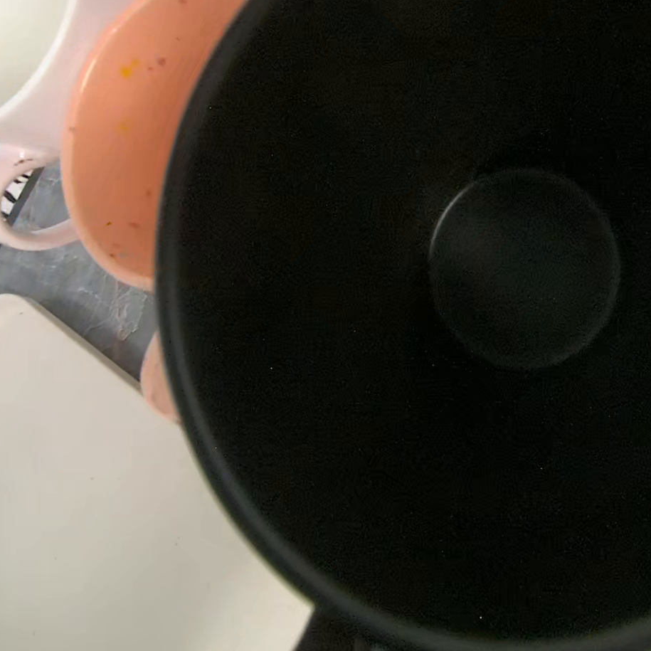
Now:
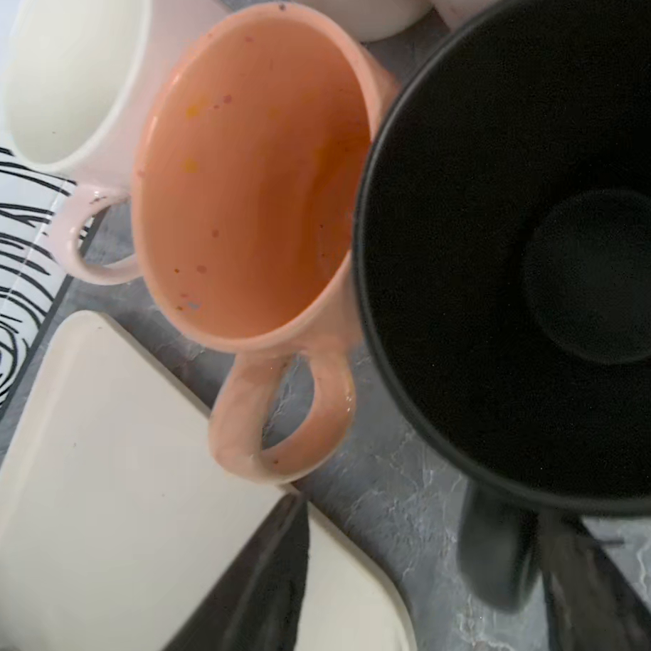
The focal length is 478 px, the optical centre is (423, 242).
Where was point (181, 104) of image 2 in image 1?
[113, 63]
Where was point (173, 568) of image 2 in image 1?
[102, 552]
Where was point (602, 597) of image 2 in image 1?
on the gripper
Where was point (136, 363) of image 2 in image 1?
[63, 347]
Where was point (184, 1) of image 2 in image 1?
out of view
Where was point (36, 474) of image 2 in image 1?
out of view
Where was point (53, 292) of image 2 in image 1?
out of view
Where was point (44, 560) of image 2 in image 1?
out of view
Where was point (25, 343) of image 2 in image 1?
out of view
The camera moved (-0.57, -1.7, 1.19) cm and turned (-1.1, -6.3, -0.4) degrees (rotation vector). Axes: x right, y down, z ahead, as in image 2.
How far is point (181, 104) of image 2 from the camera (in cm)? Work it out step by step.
In image 1: (113, 63)
Lens distortion: small, but non-square pixels can throw off triangulation
Depth ≈ 14.8 cm
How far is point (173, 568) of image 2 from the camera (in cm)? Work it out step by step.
In image 1: (102, 552)
Lens distortion: small, but non-square pixels can throw off triangulation
Depth ≈ 23.9 cm
